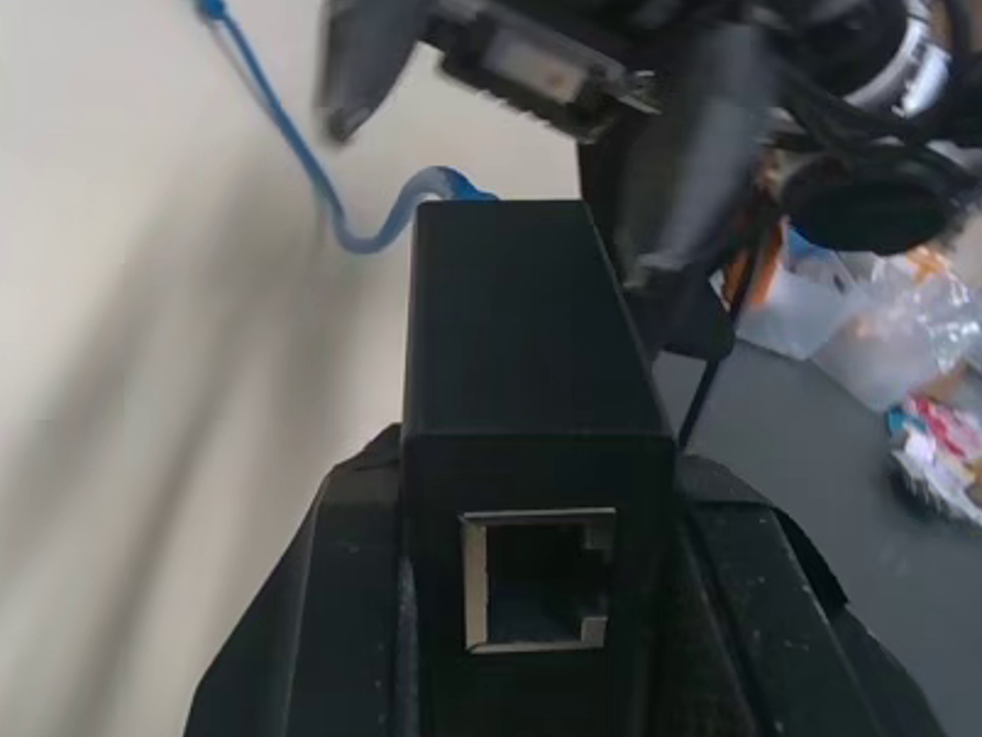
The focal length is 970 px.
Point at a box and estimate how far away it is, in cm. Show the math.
Position in the image: (526, 530)
Endpoints: (405, 557), (662, 549)
Size in pixels = sqrt((662 - 405)^2 + (557 - 549)^2) = 257 px
Actual size: about 2.0 cm
Depth = focal length * actual size / size in pixels = 970 * 2.0 / 257 = 7.5 cm
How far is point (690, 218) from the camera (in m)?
0.137
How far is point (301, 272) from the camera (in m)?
0.339
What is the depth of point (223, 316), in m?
0.300
